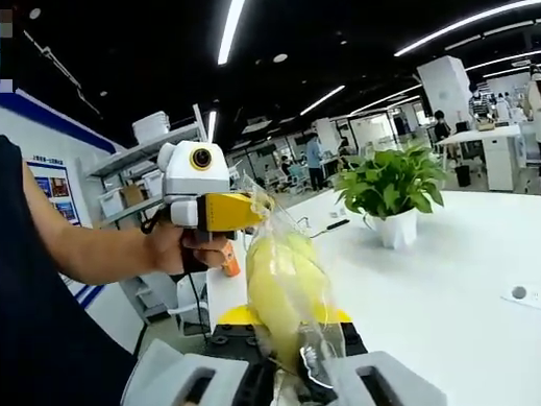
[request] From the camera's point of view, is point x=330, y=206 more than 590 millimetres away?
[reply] Yes.
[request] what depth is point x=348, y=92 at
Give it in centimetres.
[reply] 493.6 centimetres.
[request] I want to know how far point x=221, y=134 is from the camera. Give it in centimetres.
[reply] 536.3 centimetres.
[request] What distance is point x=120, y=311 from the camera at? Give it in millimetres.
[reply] 1669 millimetres.
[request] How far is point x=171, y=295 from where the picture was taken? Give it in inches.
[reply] 48.5 inches.
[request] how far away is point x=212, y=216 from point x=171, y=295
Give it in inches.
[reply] 54.1 inches.
